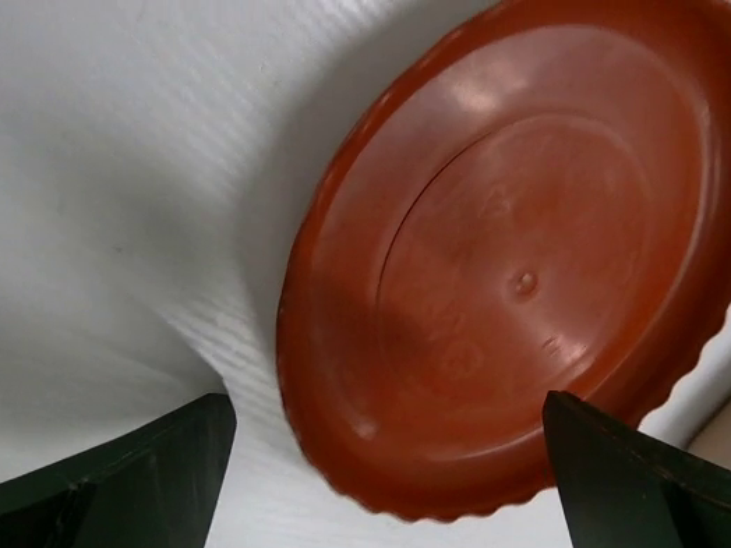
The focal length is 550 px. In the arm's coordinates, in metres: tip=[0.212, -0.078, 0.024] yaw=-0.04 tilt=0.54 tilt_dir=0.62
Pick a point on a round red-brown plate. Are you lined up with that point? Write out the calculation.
Round red-brown plate: pixel (533, 223)
Where the gripper would land: (361, 369)
Gap right in the picture ~ 0.057 m
Gap up in the picture ~ 0.035 m
Picture right, in the arm's axes = (cos(yaw), sin(yaw)) = (cos(-0.04), sin(-0.04)) = (0.999, -0.040)
Picture up, in the arm's axes = (-sin(yaw), cos(yaw)) = (0.040, 0.999)
Move = gap right * picture right + gap up * picture up = 0.057 * (0.999, -0.040) + 0.035 * (0.040, 0.999) = (0.058, 0.033) m
Target = tip + move = (0.212, -0.078) + (0.058, 0.033) = (0.270, -0.045) m
Length of the move = sqrt(0.058**2 + 0.033**2) = 0.067 m
Lined up (within 0.02 m)? 0.067 >= 0.02, so no
